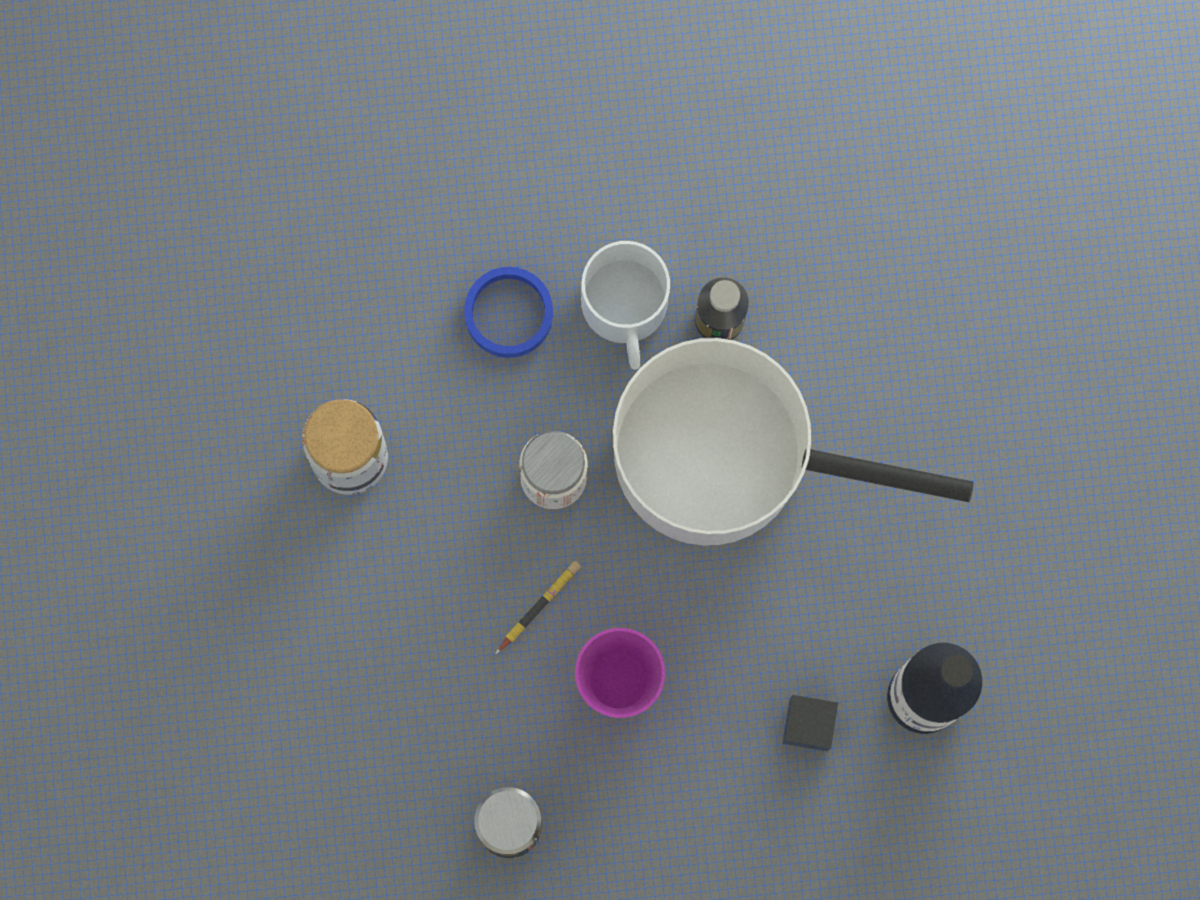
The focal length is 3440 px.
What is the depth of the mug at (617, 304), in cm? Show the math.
Actual span ≈ 10.3 cm
Opposite edges: (602, 336), (647, 247)
Apparent span = √((647 - 602)² + (336 - 247)²) = 100 px
Distance from the camera = focal length × actual span / apparent span = 3440 × 10.3 / 100 = 354.3 cm
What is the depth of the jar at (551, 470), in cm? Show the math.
Actual span ≈ 6.7 cm
Opposite edges: (520, 470), (586, 470)
Apparent span = 586 - 520 = 66 px
Distance from the camera = focal length × actual span / apparent span = 3440 × 6.7 / 66 = 349.2 cm
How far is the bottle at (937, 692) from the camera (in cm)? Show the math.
Actual span ≈ 7.2 cm
Opposite edges: (910, 659), (958, 717)
Apparent span = √((958 - 910)² + (717 - 659)²) = 75 px
Distance from the camera = focal length × actual span / apparent span = 3440 × 7.2 / 75 = 330.2 cm
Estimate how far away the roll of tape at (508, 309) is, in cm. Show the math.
Actual span ≈ 9.5 cm
Opposite edges: (508, 267), (508, 357)
Apparent span = 357 - 267 = 90 px
Distance from the camera = focal length × actual span / apparent span = 3440 × 9.5 / 90 = 363.1 cm
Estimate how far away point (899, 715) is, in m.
3.486
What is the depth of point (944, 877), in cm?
351.1
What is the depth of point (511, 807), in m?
3.396
